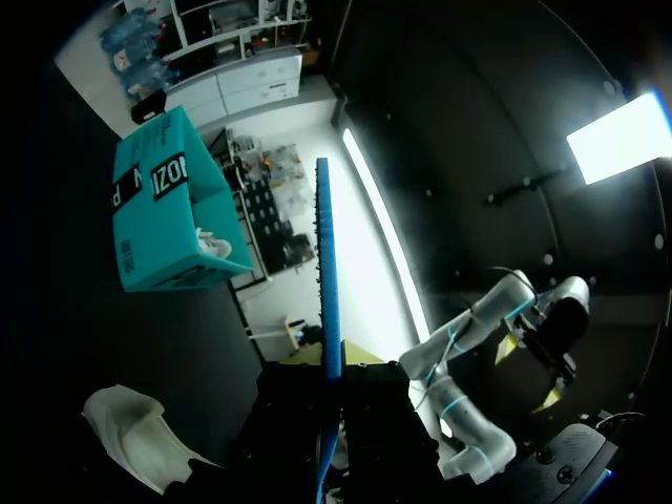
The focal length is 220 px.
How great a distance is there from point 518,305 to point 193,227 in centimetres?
60.8

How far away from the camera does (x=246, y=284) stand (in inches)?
116.04

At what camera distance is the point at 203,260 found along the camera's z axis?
0.279m

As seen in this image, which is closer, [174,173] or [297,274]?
[174,173]

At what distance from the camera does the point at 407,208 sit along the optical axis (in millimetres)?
3329

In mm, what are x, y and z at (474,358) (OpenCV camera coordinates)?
(2474, 1812, 3129)

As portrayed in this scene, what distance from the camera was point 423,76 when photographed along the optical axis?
6.469ft

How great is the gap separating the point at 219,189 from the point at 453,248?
314.7 cm

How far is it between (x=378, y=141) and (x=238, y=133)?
2289mm

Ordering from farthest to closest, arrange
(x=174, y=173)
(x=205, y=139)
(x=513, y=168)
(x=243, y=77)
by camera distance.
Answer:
1. (x=205, y=139)
2. (x=243, y=77)
3. (x=513, y=168)
4. (x=174, y=173)

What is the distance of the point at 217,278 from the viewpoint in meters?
0.482

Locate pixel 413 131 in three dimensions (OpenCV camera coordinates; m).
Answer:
(1.125, -1.848, 2.738)

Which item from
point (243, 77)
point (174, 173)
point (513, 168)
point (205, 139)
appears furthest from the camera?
point (205, 139)

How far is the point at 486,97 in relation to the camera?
1.390 meters

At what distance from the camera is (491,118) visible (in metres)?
1.485

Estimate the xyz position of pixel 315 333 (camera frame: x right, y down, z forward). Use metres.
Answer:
(-0.289, 1.045, 2.936)

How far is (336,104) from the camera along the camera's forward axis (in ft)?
10.057

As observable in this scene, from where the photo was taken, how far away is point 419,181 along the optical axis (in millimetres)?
3128

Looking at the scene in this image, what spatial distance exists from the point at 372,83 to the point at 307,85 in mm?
1102

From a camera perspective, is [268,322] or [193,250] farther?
[268,322]

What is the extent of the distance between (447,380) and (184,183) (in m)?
0.783

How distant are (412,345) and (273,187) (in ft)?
10.846

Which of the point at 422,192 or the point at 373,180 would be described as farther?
the point at 422,192
